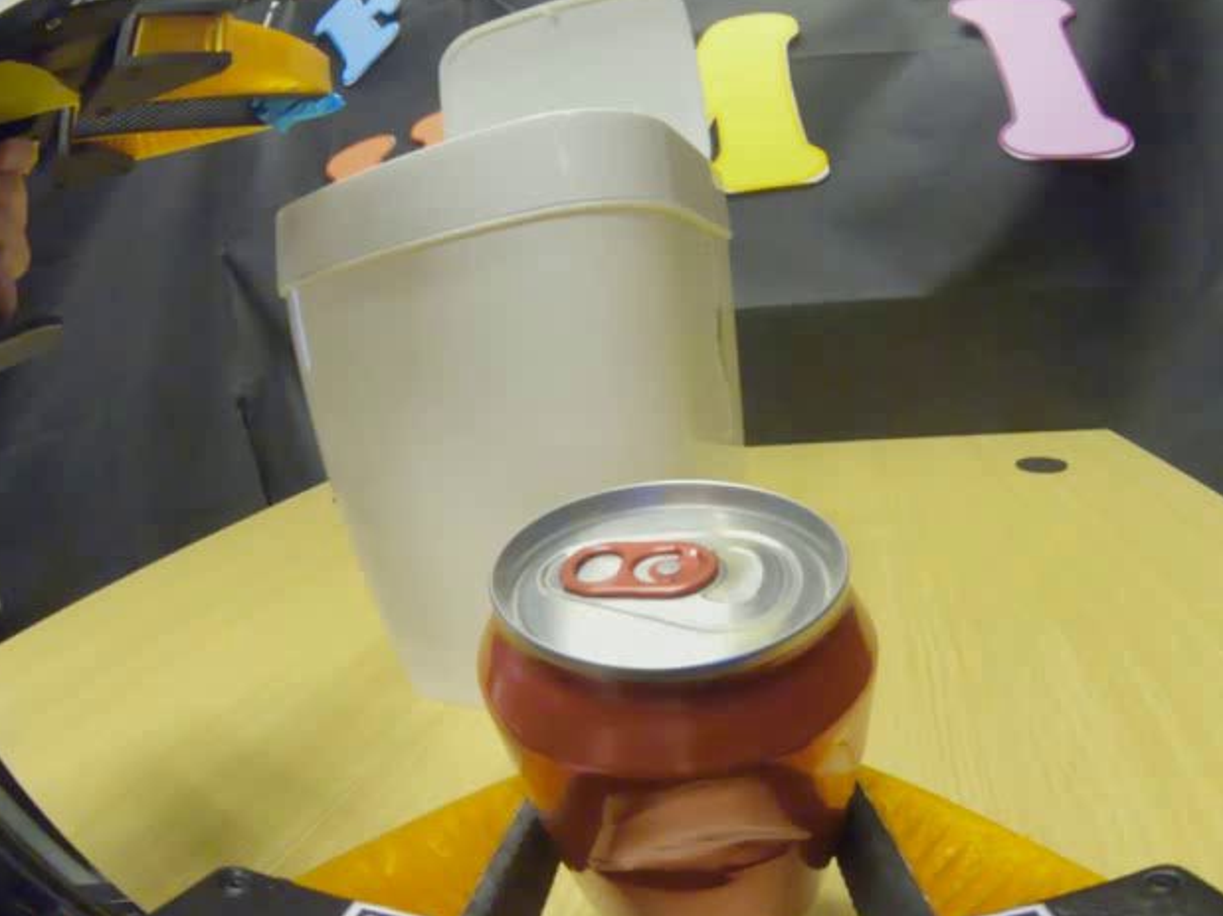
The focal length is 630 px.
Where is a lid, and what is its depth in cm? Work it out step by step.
Position in the image: (673, 578)
Endpoints: (491, 580), (847, 580)
Apparent size = 847 - 491 = 356 px
Actual size ≈ 5.2 cm
Depth = focal length * actual size / apparent size = 630 * 5.2 / 356 = 9.2 cm
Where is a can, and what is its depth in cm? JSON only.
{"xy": [673, 657], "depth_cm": 7.5}
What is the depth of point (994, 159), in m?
0.573
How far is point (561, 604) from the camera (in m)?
0.086
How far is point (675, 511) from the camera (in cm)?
10.5
